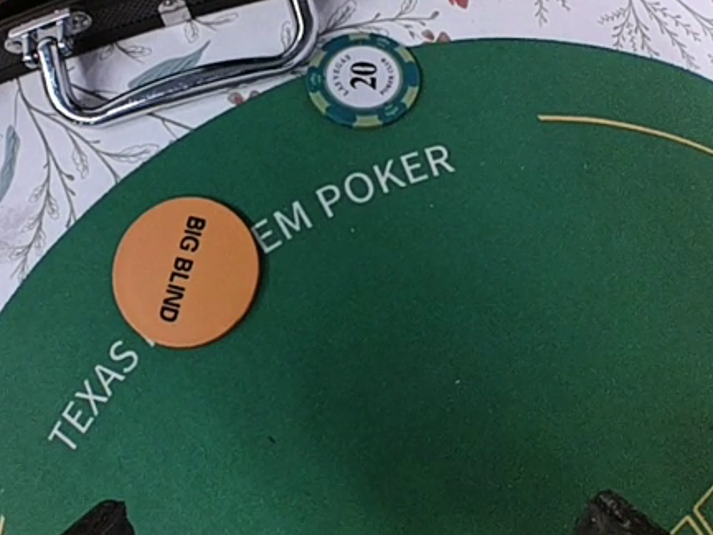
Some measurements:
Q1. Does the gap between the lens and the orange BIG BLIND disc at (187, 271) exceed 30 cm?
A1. no

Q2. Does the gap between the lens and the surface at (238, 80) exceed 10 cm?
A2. yes

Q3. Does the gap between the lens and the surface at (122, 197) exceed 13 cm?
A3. yes

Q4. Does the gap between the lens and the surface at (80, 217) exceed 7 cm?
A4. yes

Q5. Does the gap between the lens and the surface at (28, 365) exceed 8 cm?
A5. yes

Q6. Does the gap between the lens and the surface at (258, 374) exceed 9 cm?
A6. yes

